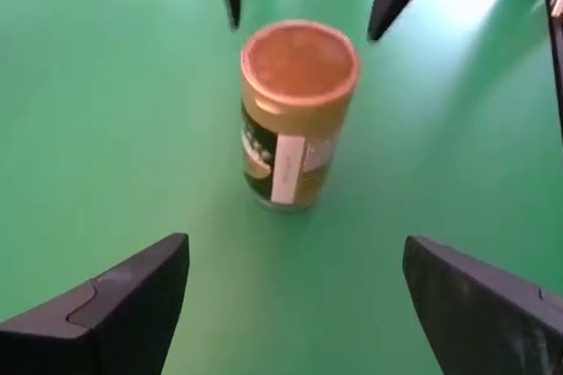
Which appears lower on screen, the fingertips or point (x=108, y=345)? point (x=108, y=345)
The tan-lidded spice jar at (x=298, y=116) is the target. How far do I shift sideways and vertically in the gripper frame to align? 1.3 centimetres right and 2.2 centimetres up
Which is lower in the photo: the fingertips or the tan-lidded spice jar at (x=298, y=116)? the fingertips
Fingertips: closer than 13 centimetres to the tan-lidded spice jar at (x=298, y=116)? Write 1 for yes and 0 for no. 1
